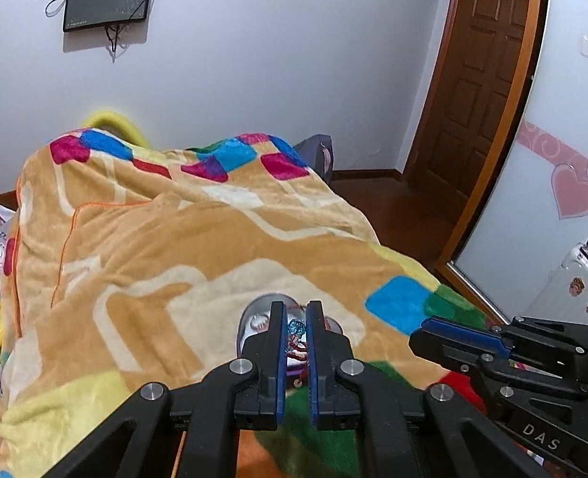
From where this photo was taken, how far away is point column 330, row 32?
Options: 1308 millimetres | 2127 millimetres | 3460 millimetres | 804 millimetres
1308 millimetres
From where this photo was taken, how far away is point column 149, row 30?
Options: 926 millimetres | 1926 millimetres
926 millimetres
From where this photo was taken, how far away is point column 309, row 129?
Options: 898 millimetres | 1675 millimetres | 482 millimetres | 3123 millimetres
1675 millimetres
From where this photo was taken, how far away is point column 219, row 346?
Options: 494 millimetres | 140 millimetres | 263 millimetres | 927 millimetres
263 millimetres
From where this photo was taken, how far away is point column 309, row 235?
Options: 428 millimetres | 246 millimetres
428 millimetres
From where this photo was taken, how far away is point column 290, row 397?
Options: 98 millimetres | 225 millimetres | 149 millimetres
225 millimetres
